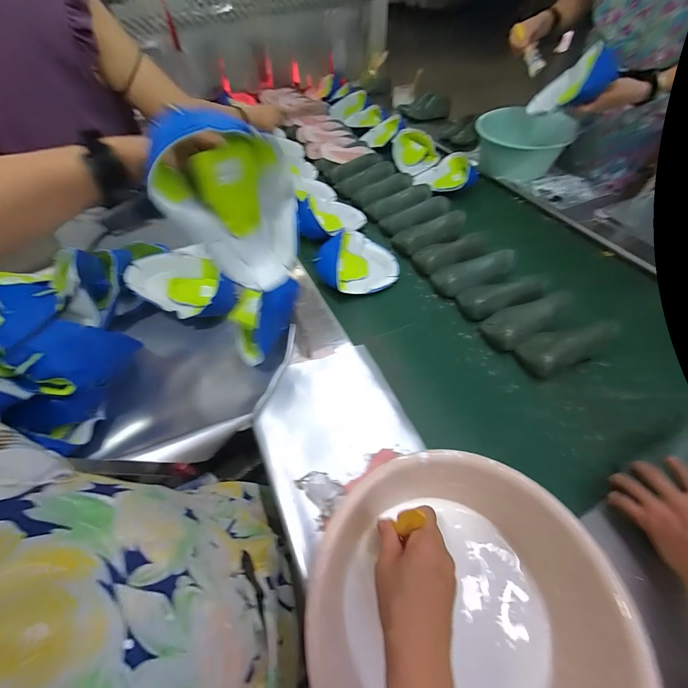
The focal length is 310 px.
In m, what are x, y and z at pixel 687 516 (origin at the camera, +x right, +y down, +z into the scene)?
(0.417, 0.210, 0.379)

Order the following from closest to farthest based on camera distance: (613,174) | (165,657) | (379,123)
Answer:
(165,657) < (613,174) < (379,123)

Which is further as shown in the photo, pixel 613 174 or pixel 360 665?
pixel 613 174

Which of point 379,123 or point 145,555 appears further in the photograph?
point 379,123

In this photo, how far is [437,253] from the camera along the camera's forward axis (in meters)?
0.811

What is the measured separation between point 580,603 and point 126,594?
1.367ft

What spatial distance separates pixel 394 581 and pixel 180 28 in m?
2.171

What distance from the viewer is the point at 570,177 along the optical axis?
1088 mm

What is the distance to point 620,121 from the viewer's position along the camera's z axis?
3.314ft

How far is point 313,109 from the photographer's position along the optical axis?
1.062 metres

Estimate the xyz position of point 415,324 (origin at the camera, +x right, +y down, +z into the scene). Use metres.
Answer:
(0.168, -0.045, 0.727)

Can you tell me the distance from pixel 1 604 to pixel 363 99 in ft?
6.636

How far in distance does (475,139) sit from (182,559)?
154.9cm

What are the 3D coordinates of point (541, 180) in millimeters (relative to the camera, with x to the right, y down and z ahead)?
(691, -571, 1089)

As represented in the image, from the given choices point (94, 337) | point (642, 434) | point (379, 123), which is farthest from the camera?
point (379, 123)

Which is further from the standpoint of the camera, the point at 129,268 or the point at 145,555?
the point at 129,268

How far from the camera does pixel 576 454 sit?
1.799ft

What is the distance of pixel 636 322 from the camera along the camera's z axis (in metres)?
0.749

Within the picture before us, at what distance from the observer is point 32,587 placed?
0.157m

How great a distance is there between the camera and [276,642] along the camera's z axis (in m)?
0.348

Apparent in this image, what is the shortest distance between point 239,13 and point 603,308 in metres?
1.903

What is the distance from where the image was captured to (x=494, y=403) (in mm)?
610

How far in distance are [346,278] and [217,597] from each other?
67.0 centimetres
